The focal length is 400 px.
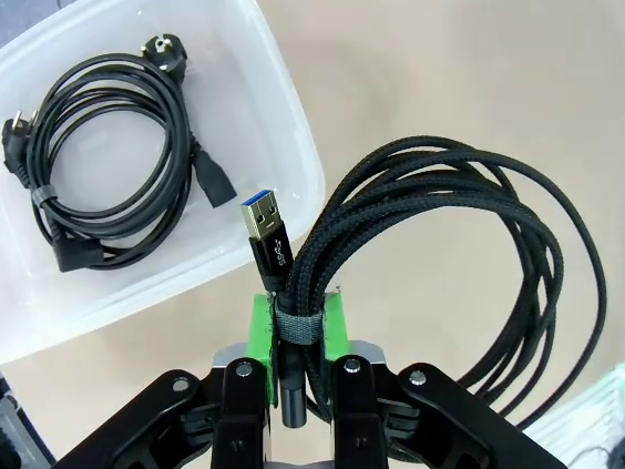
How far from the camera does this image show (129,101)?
308mm

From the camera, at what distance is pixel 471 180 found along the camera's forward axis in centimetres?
14.0

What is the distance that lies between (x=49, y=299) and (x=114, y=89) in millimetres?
210

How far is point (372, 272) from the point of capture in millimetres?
378

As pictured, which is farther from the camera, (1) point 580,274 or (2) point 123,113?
(1) point 580,274

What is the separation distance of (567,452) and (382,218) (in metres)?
0.865

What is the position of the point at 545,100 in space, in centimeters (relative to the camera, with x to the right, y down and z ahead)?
(25.8, -15.0, 37.6)

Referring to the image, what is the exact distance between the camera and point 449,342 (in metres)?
0.398

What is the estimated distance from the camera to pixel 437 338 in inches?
15.59

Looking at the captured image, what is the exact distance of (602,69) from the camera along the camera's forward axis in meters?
0.379

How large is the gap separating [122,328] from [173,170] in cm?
17.3

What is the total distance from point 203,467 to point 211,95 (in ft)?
1.290

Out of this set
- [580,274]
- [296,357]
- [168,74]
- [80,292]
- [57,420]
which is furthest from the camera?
[580,274]

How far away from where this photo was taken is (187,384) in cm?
10.3

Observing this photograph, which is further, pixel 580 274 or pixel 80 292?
pixel 580 274

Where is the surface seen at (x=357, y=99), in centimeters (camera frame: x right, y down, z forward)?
(4.2, -12.4, 35.4)

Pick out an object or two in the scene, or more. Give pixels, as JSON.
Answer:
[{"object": "clear plastic bin", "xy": [278, 99]}, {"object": "braided black cable coil", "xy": [467, 265]}]

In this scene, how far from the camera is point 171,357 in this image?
0.366m
